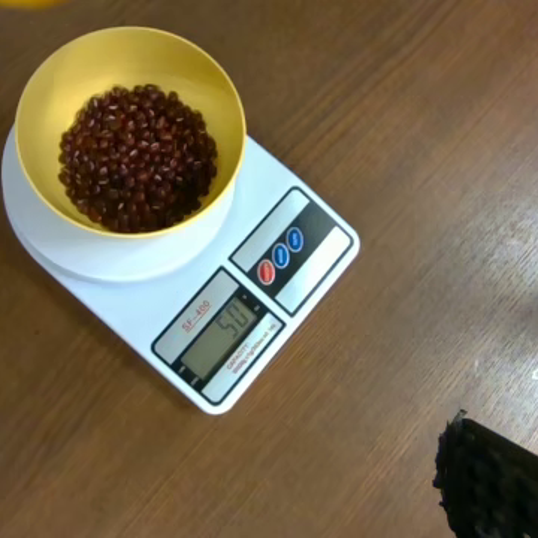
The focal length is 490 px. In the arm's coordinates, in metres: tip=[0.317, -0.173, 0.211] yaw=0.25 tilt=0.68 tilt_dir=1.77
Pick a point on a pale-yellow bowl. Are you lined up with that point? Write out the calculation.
Pale-yellow bowl: pixel (126, 57)
Spot straight below the gripper: (205, 400)
Error right in the picture ~ -0.050 m
Error up in the picture ~ 0.193 m
Picture right, in the arm's axes = (cos(yaw), sin(yaw)) = (cos(0.25), sin(0.25)) = (0.969, 0.247)
Picture up, in the arm's axes = (-sin(yaw), cos(yaw)) = (-0.247, 0.969)
Move = error right * picture right + error up * picture up = -0.050 * (0.969, 0.247) + 0.193 * (-0.247, 0.969) = (-0.096, 0.175) m
Target = tip + move = (0.317, -0.173) + (-0.096, 0.175) = (0.221, 0.002) m
Distance to move = sqrt((-0.096)**2 + 0.175**2) = 0.200 m
Lined up (within 0.02 m)? 0.200 >= 0.02, so no
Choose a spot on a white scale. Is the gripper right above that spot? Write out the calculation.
White scale: pixel (206, 292)
Spot straight below the gripper: (205, 400)
Error right in the picture ~ -0.001 m
Error up in the picture ~ 0.065 m
Picture right, in the arm's axes = (cos(yaw), sin(yaw)) = (cos(0.25), sin(0.25)) = (0.969, 0.247)
Picture up, in the arm's axes = (-sin(yaw), cos(yaw)) = (-0.247, 0.969)
Move = error right * picture right + error up * picture up = -0.001 * (0.969, 0.247) + 0.065 * (-0.247, 0.969) = (-0.017, 0.063) m
Target = tip + move = (0.317, -0.173) + (-0.017, 0.063) = (0.300, -0.110) m
Distance to move = sqrt((-0.017)**2 + 0.063**2) = 0.065 m
Lined up (within 0.02 m)? 0.065 >= 0.02, so no
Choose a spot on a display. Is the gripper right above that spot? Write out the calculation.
Display: pixel (236, 319)
Spot straight below the gripper: (205, 400)
Error right in the picture ~ 0.019 m
Error up in the picture ~ 0.050 m
Picture right, in the arm's axes = (cos(yaw), sin(yaw)) = (cos(0.25), sin(0.25)) = (0.969, 0.247)
Picture up, in the arm's axes = (-sin(yaw), cos(yaw)) = (-0.247, 0.969)
Move = error right * picture right + error up * picture up = 0.019 * (0.969, 0.247) + 0.050 * (-0.247, 0.969) = (0.006, 0.053) m
Target = tip + move = (0.317, -0.173) + (0.006, 0.053) = (0.323, -0.120) m
Distance to move = sqrt(0.006**2 + 0.053**2) = 0.053 m
Lined up (within 0.02 m)? 0.053 >= 0.02, so no
